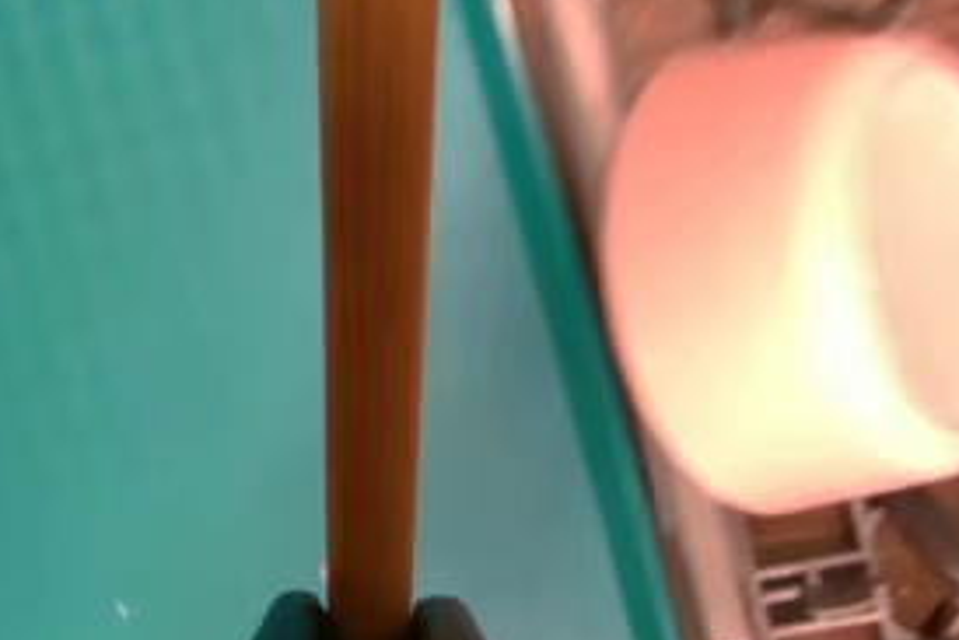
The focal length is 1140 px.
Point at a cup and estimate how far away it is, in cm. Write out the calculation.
Position in the image: (820, 211)
Edges: (782, 44), (871, 490)
Apparent span = √((871 − 782)² + (490 − 44)²) = 455 px
Real span ≈ 9.9 cm
Depth = focal length × real span / apparent span = 1140 × 9.9 / 455 = 24.8 cm
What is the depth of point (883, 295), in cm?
24.6
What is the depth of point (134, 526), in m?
0.399
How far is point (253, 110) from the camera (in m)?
0.377
